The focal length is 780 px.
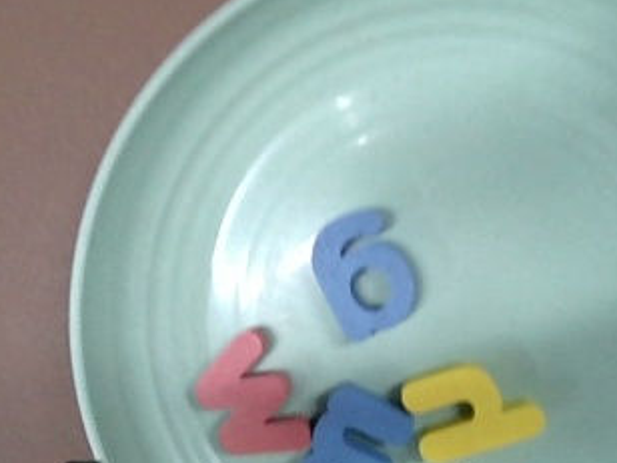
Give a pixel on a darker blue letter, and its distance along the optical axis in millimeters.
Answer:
(349, 455), 213 millimeters

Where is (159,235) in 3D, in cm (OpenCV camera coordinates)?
(-4.1, 0.1, 21.5)

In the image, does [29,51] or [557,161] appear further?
[29,51]

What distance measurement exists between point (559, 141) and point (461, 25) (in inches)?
1.59

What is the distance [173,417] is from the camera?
217 millimetres

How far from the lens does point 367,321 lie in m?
0.210

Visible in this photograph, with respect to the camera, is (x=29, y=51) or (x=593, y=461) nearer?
(x=593, y=461)

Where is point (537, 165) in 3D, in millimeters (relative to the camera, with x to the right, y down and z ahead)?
(61, -18, 207)

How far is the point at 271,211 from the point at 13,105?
86mm

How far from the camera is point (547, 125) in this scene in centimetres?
20.5

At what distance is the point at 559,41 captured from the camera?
199mm

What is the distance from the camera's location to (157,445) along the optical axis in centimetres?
21.4

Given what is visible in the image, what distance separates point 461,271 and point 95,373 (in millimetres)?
102

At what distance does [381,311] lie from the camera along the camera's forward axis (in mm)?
210

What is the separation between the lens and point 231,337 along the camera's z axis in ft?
0.721

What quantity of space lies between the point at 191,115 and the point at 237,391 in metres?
0.077

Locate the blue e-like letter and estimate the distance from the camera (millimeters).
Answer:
(365,271), 214 millimeters

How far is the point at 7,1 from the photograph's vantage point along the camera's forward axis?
0.232 m

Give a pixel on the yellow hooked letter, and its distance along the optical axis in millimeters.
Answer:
(493, 425), 205 millimeters
